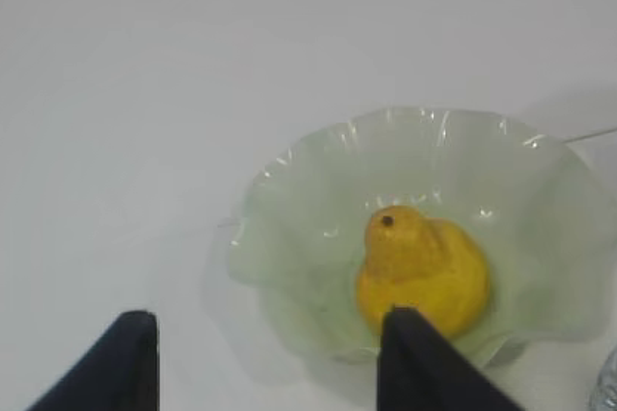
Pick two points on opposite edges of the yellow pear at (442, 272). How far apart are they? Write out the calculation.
Actual size ~ 7.1 cm
Endpoints: (359, 267), (491, 276)
Size in the image = sqrt((491 - 359)**2 + (276 - 267)**2) = 132 px
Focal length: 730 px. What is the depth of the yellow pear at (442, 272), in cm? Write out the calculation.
Distance from the camera = focal length * actual size / size in the image = 730 * 7.1 / 132 = 39.3 cm
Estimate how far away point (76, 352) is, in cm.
46.2
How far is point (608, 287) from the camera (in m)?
0.427
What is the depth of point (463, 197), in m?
0.489
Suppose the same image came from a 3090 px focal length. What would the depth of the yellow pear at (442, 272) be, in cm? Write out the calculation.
Distance from the camera = focal length * actual size / size in the image = 3090 * 7.1 / 132 = 166.2 cm
